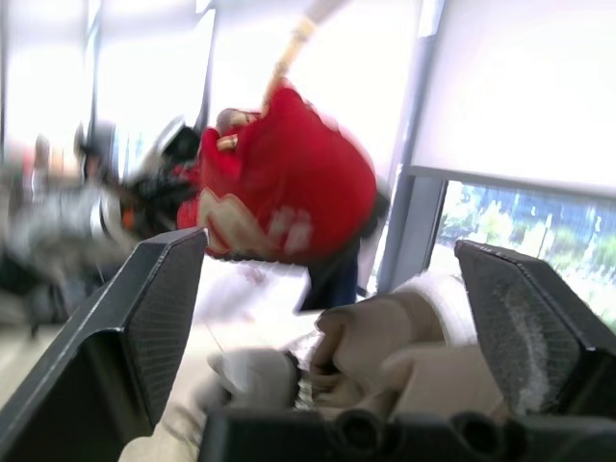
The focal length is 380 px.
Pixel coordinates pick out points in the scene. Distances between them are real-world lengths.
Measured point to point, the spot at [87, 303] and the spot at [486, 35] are 107.6 cm apart.
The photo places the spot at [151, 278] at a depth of 6.9 cm.
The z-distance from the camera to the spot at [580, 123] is 79.6 cm.
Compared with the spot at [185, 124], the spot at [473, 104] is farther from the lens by 62.3 cm.
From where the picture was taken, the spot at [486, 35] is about 90.3 cm away.
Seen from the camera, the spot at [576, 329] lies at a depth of 6.1 cm.
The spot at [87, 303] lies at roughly 6.5 cm from the camera.
